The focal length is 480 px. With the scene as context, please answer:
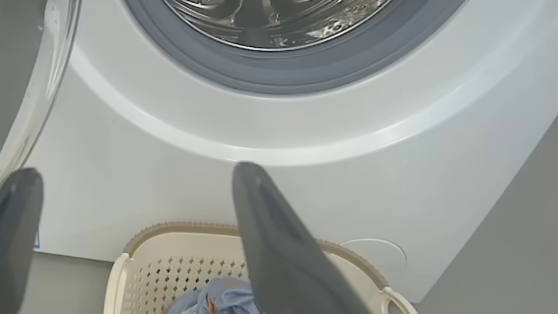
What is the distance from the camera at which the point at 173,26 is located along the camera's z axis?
42.3cm

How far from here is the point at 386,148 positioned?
0.518 m

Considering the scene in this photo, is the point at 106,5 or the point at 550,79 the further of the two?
the point at 550,79

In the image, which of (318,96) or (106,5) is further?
(318,96)

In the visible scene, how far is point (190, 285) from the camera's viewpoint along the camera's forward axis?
1.847 feet

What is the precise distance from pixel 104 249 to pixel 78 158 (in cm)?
14.4

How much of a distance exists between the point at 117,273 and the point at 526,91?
40.2cm

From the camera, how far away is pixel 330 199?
55.4cm

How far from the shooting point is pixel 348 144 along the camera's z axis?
20.54 inches

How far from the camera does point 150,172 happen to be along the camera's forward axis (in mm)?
499

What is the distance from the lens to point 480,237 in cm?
85.7

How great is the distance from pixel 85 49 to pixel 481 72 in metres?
0.359

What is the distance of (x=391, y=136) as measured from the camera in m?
0.515

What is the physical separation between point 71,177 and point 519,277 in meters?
0.654

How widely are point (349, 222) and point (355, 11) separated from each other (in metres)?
0.228

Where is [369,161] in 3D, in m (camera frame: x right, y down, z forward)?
(0.086, 0.003, 0.526)

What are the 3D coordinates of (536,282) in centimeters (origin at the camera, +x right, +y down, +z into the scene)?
(35.4, 17.2, 81.8)

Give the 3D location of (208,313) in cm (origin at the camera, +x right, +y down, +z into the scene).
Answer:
(-7.0, 15.2, 49.2)

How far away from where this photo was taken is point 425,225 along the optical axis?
1.954ft

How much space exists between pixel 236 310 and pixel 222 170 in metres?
0.134
